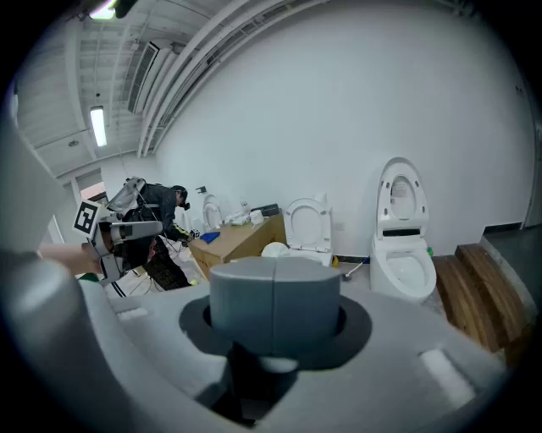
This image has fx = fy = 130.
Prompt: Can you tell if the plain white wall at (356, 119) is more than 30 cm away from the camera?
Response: yes

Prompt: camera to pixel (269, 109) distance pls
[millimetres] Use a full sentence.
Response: The camera sees pixel (269, 109) at a depth of 1023 mm.

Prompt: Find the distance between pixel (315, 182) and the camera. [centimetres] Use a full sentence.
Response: Pixel (315, 182) is at a depth of 110 cm.

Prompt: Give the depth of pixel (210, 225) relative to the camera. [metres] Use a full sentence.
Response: The estimated depth of pixel (210, 225) from the camera is 1.64 m.

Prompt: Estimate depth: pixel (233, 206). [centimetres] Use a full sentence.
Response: In camera coordinates, pixel (233, 206) has a depth of 177 cm.

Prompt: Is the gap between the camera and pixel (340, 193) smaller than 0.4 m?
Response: no

